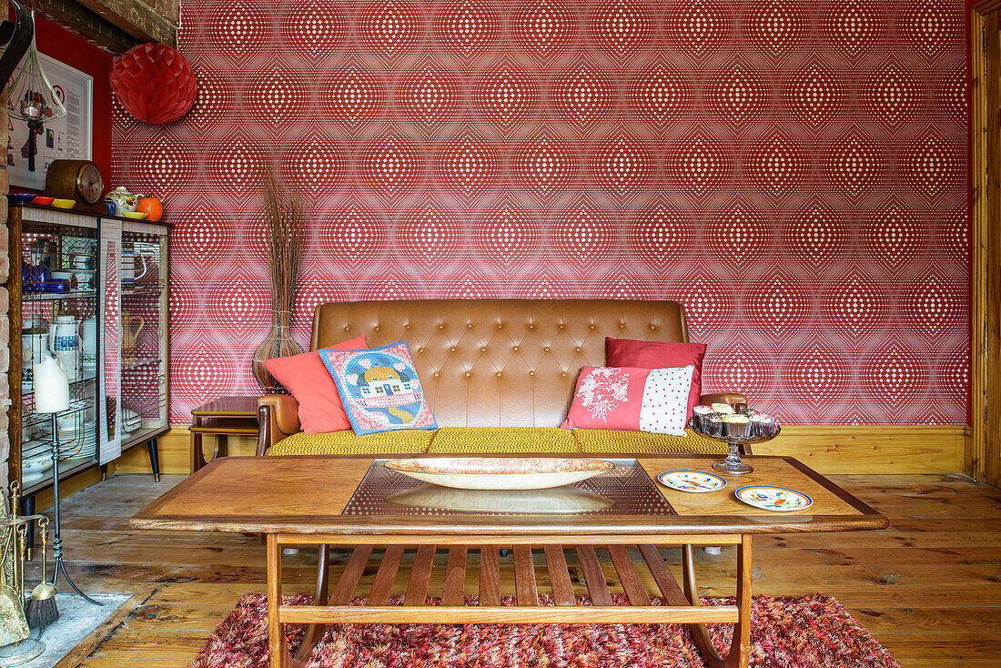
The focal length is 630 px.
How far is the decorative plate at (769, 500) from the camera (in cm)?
145.1
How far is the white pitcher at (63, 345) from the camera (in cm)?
273.8
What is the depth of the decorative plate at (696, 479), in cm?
158.3
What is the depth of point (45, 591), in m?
1.832
